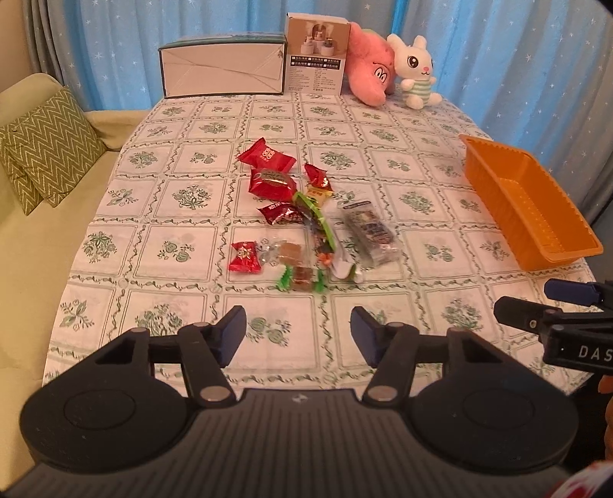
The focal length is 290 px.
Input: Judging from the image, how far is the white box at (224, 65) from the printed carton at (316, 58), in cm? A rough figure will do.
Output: 20 cm
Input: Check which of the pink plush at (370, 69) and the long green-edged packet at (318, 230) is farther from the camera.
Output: the pink plush
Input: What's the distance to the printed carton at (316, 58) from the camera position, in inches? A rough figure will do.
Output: 21 in
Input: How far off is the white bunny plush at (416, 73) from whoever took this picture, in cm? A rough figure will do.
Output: 54 cm
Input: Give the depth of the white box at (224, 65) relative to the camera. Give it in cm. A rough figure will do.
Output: 52 cm
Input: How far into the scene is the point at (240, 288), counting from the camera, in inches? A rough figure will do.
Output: 11 in
